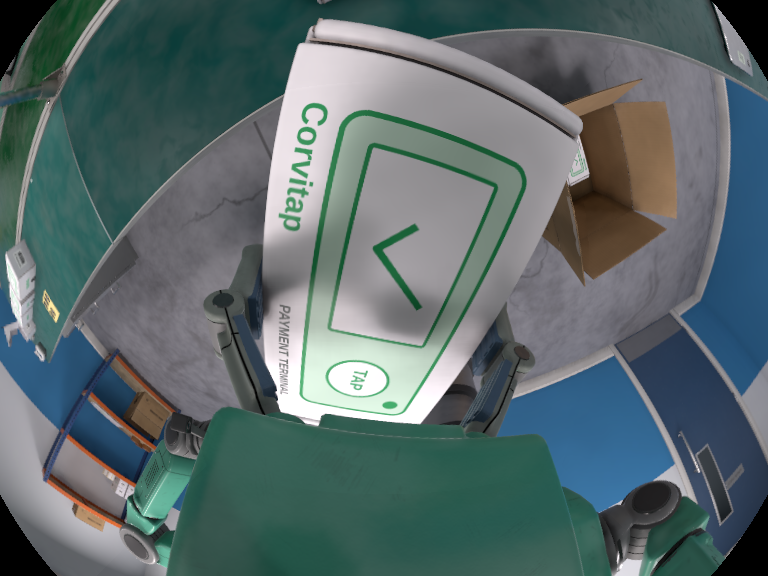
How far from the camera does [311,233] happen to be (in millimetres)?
84

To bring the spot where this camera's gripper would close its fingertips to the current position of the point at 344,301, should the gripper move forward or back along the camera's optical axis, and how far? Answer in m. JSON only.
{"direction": "back", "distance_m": 0.028}

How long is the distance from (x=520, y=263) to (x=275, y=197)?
90mm

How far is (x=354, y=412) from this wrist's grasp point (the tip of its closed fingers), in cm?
7.6

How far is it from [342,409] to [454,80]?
163mm

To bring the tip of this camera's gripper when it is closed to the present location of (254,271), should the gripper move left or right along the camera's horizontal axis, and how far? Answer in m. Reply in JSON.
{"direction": "left", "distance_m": 0.048}

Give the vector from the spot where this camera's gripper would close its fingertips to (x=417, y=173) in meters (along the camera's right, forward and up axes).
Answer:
(0.013, -0.053, 0.036)

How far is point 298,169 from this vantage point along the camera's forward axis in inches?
2.83

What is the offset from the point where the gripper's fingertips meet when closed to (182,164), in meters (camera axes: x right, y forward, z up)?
(-0.218, 0.079, 0.137)

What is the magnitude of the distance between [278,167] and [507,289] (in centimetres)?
9.4

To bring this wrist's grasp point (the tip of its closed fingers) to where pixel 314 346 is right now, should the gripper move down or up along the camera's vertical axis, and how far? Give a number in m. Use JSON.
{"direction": "down", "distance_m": 0.025}

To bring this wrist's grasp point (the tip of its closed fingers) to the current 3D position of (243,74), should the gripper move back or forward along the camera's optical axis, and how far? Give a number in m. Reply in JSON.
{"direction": "forward", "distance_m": 0.036}

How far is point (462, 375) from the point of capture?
0.503 metres

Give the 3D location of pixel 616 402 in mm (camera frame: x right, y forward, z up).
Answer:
(1573, 1160, -774)

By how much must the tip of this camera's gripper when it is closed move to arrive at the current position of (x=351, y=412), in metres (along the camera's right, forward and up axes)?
(-0.016, 0.017, -0.073)

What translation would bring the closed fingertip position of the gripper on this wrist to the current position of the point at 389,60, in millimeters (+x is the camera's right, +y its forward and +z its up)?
(4, -73, 65)

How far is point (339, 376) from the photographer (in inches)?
4.89

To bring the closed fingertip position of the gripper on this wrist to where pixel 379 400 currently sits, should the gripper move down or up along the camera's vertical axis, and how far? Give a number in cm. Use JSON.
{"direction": "down", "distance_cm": 6.1}

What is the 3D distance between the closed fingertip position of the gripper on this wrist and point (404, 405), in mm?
68

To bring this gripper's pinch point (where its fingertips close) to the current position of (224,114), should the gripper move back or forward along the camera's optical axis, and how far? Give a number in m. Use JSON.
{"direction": "forward", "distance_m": 0.056}
